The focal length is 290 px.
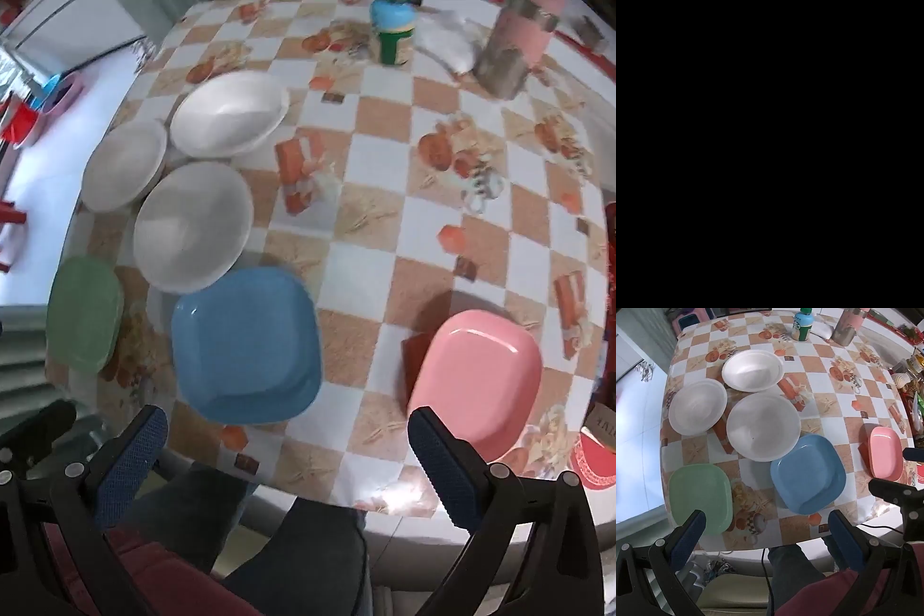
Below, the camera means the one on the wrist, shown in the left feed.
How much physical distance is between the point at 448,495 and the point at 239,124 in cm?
37.1

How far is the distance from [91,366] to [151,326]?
10.1 centimetres

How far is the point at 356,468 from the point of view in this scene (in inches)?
10.20

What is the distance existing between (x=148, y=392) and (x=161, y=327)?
0.078 meters

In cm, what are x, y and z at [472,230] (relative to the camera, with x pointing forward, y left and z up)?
(26.0, -17.1, 8.1)

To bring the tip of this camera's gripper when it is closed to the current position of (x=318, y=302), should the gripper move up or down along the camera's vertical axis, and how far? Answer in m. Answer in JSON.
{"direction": "up", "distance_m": 0.047}

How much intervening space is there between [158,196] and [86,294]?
15.6 cm

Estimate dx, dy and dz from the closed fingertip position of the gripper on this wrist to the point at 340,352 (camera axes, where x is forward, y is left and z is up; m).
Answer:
(0.141, -0.040, 0.001)

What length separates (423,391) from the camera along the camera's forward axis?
0.846ft

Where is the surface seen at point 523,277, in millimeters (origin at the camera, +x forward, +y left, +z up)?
(250, -233, 35)

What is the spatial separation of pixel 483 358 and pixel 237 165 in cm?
32.9

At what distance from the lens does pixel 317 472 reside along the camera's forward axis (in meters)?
0.262

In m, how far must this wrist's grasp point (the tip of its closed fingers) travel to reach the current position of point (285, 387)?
0.146

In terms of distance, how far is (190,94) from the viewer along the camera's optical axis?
262 millimetres

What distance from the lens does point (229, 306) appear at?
0.278 m

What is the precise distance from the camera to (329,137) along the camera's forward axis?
10.99 inches

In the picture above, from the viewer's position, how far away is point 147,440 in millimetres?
81

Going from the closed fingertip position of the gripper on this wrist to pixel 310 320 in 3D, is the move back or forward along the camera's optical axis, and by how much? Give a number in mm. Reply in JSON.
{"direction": "forward", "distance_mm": 139}

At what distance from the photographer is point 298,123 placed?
283mm

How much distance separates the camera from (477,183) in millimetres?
260

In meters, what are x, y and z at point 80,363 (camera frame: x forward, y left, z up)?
(0.279, 0.285, -0.068)

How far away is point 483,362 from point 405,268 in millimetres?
126
